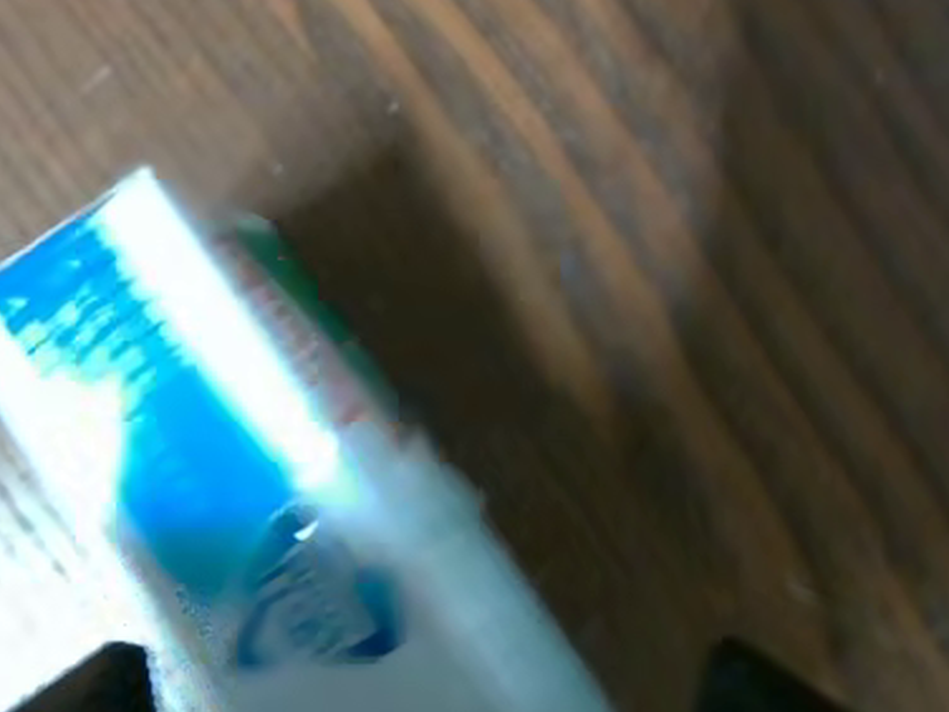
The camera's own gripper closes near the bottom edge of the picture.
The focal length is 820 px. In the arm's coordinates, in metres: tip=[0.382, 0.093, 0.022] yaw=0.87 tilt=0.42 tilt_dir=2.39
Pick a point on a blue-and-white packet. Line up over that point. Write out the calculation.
Blue-and-white packet: at (225, 493)
Going straight down, the gripper lands at: (398, 683)
Gap right in the picture: about -0.016 m
Gap up in the picture: about 0.025 m
Picture right, in the arm's axes = (cos(yaw), sin(yaw)) = (cos(0.87), sin(0.87)) = (0.645, 0.764)
Picture up, in the arm's axes = (-sin(yaw), cos(yaw)) = (-0.764, 0.645)
Move = gap right * picture right + gap up * picture up = -0.016 * (0.645, 0.764) + 0.025 * (-0.764, 0.645) = (-0.029, 0.004) m
Target = tip + move = (0.382, 0.093) + (-0.029, 0.004) = (0.353, 0.097) m
Length of the move = sqrt((-0.029)^2 + 0.004^2) = 0.029 m
Lined up to begin with (within 0.02 m)? 0.029 >= 0.02, so no
